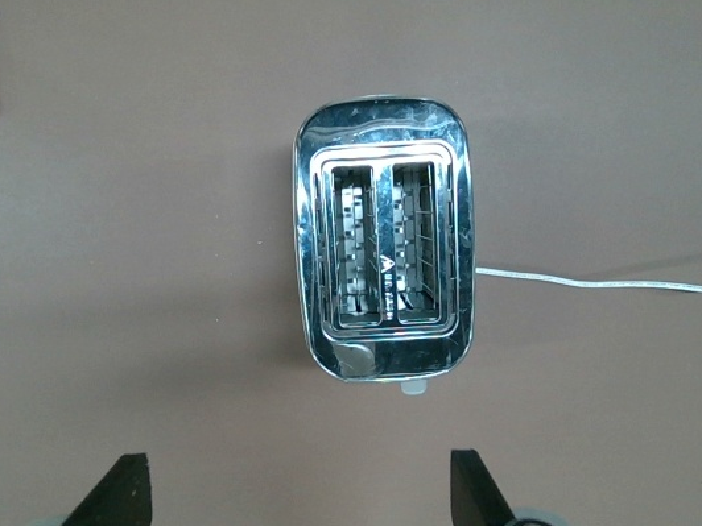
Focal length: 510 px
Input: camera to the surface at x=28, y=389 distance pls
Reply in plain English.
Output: The depth is 63.3cm.
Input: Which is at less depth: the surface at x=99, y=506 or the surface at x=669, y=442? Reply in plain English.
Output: Going with the surface at x=99, y=506.
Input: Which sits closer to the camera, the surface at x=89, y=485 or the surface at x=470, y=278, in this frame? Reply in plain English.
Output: The surface at x=470, y=278 is in front.
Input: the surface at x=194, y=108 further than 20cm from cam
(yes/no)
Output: yes
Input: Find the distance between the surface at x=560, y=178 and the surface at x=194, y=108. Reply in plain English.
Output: The distance is about 43.9cm.
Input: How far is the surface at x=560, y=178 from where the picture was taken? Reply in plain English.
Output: About 61.2cm from the camera.
